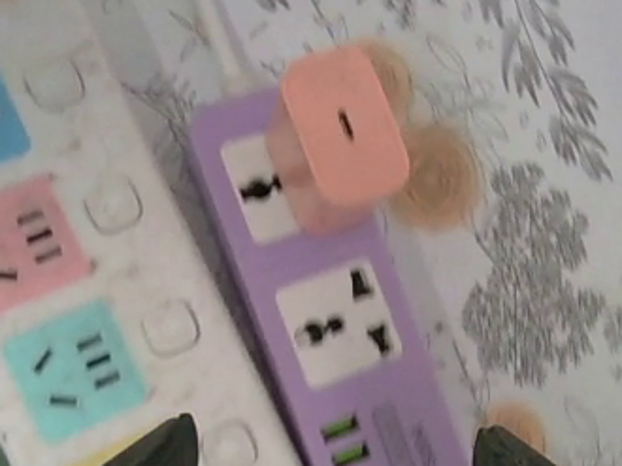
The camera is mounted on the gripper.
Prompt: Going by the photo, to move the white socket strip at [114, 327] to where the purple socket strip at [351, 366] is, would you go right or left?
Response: right

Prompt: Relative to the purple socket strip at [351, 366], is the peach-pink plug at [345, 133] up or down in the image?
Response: up

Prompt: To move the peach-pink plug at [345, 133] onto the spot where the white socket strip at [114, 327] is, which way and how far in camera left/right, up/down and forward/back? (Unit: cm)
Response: 7.1 cm left, then 5.2 cm down, then 2.4 cm forward

